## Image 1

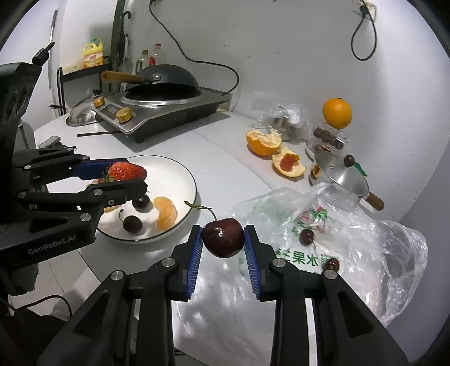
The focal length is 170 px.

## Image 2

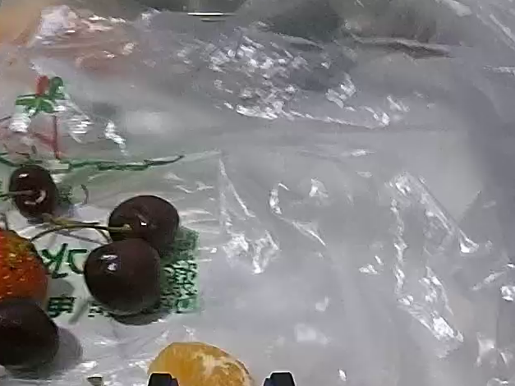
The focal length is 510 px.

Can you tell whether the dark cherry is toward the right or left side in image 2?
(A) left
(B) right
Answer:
(A)
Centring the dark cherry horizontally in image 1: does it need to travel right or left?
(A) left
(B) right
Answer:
(B)
